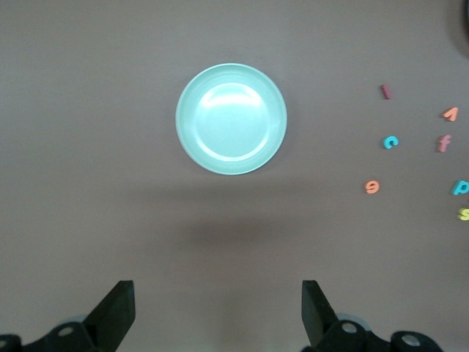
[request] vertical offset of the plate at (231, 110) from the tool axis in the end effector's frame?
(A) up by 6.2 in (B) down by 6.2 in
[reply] (A)
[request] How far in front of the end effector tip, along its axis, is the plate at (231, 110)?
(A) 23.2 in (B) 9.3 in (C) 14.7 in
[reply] (C)
